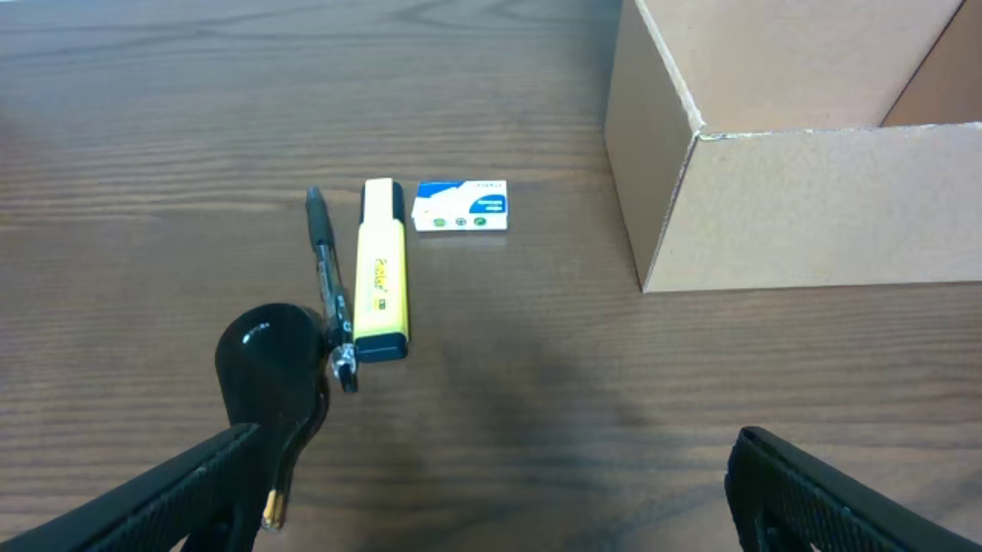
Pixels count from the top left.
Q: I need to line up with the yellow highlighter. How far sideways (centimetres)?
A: 6 cm left
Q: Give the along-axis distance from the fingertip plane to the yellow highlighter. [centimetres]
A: 15 cm
